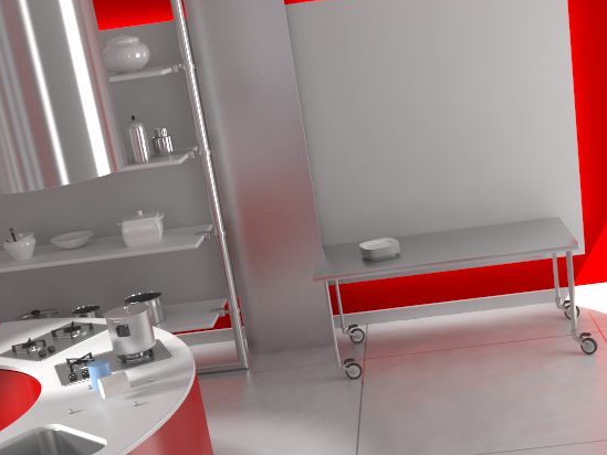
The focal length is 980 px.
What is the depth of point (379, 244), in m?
5.966
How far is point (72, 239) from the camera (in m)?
6.189
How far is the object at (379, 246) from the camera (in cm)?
597.9
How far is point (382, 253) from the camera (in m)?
5.978
